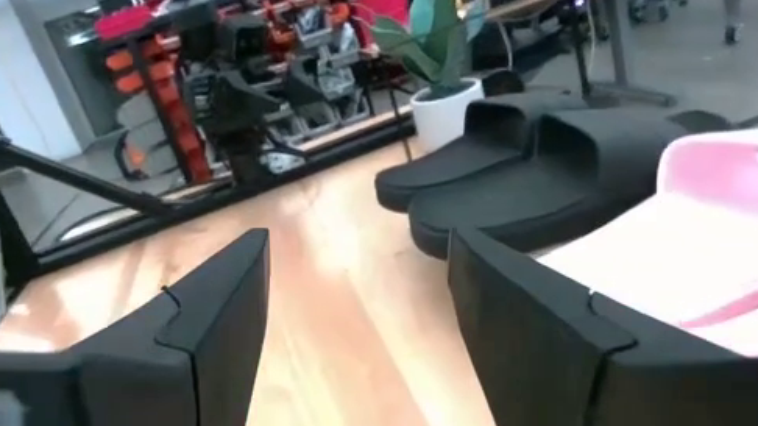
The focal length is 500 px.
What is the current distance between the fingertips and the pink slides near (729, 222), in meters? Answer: I'd put it at 0.259 m.
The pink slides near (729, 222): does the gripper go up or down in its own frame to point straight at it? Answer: It's down in the gripper's frame.
